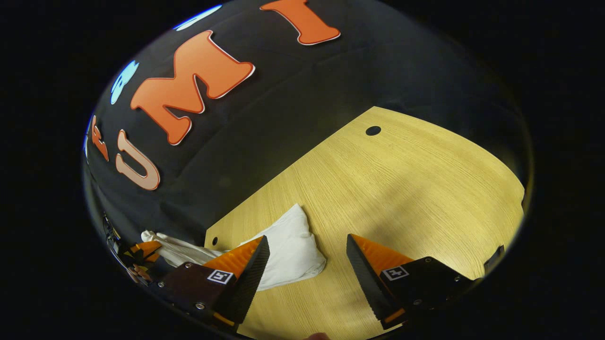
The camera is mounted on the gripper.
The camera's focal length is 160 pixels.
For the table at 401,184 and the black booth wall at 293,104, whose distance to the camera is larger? black booth wall
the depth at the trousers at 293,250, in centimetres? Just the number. 28.2
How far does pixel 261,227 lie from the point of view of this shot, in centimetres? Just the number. 46.8
